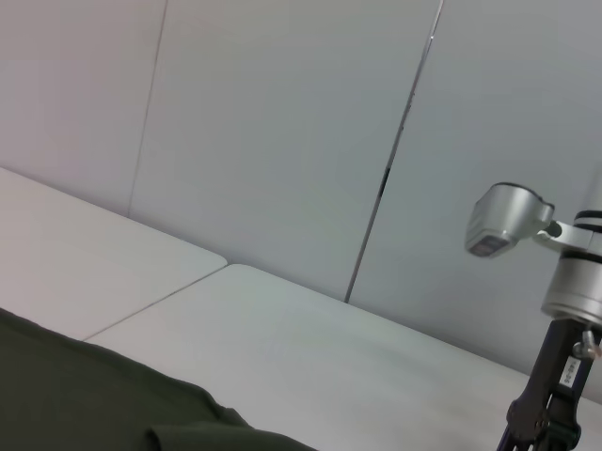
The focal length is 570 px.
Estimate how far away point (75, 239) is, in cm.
79.7
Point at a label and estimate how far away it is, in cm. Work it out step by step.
Pixel: (567, 380)
Opposite edges: (565, 385), (575, 357)
Size in pixels = √((575 − 565)² + (385 − 357)²) = 30 px
Actual size ≈ 2.3 cm
Distance = focal length × actual size ÷ size in pixels = 570 × 2.3 ÷ 30 = 43.7 cm
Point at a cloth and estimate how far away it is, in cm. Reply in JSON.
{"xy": [73, 395], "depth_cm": 48.2}
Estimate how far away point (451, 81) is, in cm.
74.1
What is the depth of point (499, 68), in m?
0.72
